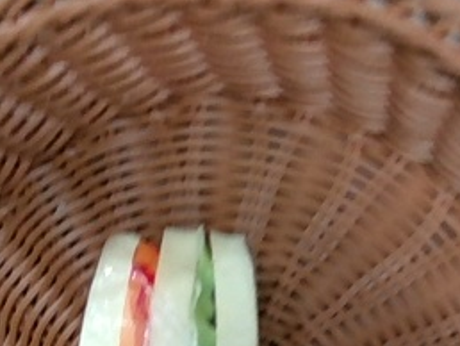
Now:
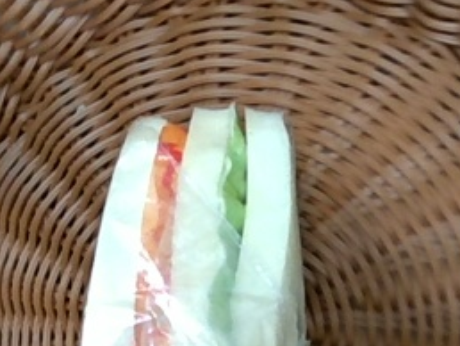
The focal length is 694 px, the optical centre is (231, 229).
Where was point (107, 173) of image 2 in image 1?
[88, 272]
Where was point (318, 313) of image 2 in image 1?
out of view
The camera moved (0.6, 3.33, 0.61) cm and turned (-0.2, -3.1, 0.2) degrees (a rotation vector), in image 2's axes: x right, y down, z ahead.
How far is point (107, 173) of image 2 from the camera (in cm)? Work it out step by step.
In image 1: (88, 272)
Lens distortion: small
Corrected for the turn = (88, 272) rotated by (0.2, 3.1, -0.2) degrees = (127, 270)
Disparity in y = 270 − 173 = 97 px
Pixels from centre = 270 − 229 = 41 px
Depth = (focal length × move down − pixels from centre × move ahead) ÷ disparity = (694 × 3.33 − 41 × 0.61) ÷ 97 = (2311.02 − 25.01) ÷ 97 = 2286.01 ÷ 97 = 23.6 cm
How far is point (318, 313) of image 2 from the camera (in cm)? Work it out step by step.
In image 1: out of view, so can't triangulate
Depth by eye ≈ 22.9 cm
